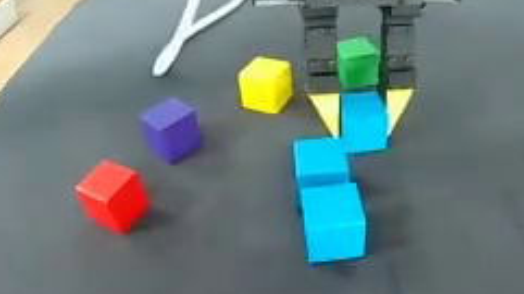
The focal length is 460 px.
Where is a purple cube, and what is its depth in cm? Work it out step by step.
Pixel: (172, 133)
Endpoints: (159, 104), (185, 155)
Apparent size = √((185 − 159)² + (155 − 104)²) = 57 px
Real size ≈ 4.0 cm
Depth = focal length × real size ÷ apparent size = 460 × 4.0 ÷ 57 = 32.3 cm
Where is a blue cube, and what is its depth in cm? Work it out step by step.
Pixel: (331, 210)
Endpoints: (330, 185), (339, 261)
Apparent size = √((339 − 330)² + (261 − 185)²) = 77 px
Real size ≈ 4.1 cm
Depth = focal length × real size ÷ apparent size = 460 × 4.1 ÷ 77 = 24.5 cm
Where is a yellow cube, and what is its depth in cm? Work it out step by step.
Pixel: (264, 83)
Endpoints: (266, 57), (266, 112)
Apparent size = 112 − 57 = 55 px
Real size ≈ 4.2 cm
Depth = focal length × real size ÷ apparent size = 460 × 4.2 ÷ 55 = 35.1 cm
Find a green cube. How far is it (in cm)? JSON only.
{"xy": [355, 51], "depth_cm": 36.1}
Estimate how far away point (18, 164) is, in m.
0.327
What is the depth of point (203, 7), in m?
0.528
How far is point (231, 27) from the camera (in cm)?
47.9
